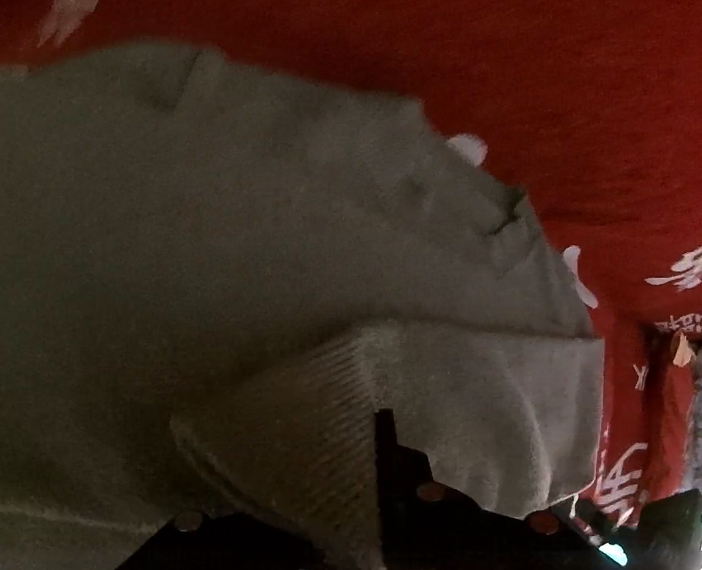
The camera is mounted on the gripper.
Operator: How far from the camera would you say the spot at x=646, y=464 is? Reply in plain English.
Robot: Its depth is about 19.8 inches.
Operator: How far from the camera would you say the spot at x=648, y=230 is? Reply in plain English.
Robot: Its depth is about 10.7 inches.
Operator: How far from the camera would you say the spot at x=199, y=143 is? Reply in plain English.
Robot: Its depth is about 4.6 inches.
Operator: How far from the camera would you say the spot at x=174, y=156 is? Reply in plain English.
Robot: Its depth is about 4.4 inches.
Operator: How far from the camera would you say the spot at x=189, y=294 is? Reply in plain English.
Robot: Its depth is about 4.3 inches.
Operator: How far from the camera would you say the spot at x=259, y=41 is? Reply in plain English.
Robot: Its depth is about 6.0 inches.
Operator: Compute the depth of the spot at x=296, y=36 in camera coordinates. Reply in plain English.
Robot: Approximately 6.3 inches.
